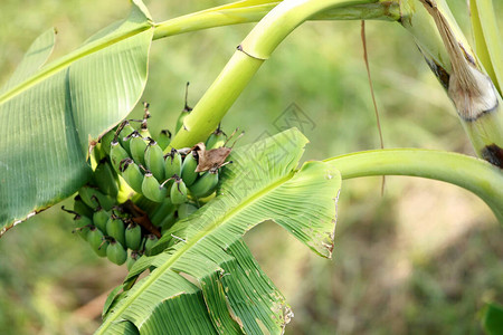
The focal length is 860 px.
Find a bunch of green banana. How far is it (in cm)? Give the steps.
Position in the image: (142, 188)
Edge pixels: (84, 239), (220, 130)
Span in pixels = √((220 - 84)² + (239 - 130)²) = 174 px
Actual span ≈ 39.7 cm
Depth = focal length · actual span / span in pixels = 860 · 39.7 / 174 = 196.2 cm
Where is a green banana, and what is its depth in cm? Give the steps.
Position in the image: (154, 160)
Edge pixels: (151, 139), (160, 180)
Span in pixels = √((160 - 151)² + (180 - 139)²) = 42 px
Actual span ≈ 9.1 cm
Depth = focal length · actual span / span in pixels = 860 · 9.1 / 42 = 186.3 cm
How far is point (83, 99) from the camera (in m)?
1.927
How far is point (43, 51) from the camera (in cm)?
226.2
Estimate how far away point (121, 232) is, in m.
1.946
